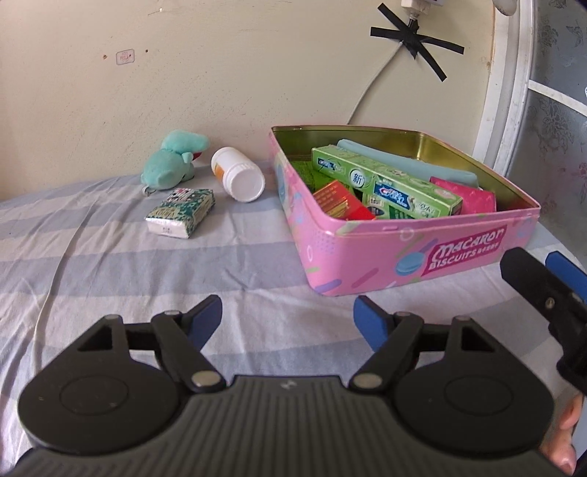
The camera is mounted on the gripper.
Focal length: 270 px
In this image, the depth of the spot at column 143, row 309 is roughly 20.1 cm.
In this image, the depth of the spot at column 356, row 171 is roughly 30.8 cm.
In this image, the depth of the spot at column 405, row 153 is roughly 48.7 cm.
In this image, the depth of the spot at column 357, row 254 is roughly 19.4 cm.
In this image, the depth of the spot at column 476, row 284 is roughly 22.6 cm.
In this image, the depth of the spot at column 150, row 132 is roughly 41.0 cm.
